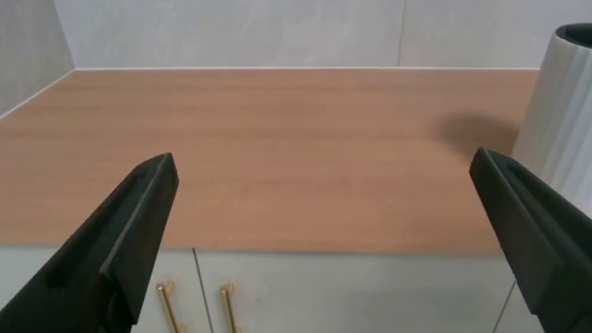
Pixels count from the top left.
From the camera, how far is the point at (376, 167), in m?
0.575 meters
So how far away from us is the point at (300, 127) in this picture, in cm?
68.8 centimeters
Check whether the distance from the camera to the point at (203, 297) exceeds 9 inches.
Yes
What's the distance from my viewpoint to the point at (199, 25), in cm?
92.7 centimeters
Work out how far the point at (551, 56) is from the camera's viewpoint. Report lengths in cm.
42.8 centimeters
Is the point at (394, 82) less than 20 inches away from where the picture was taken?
No
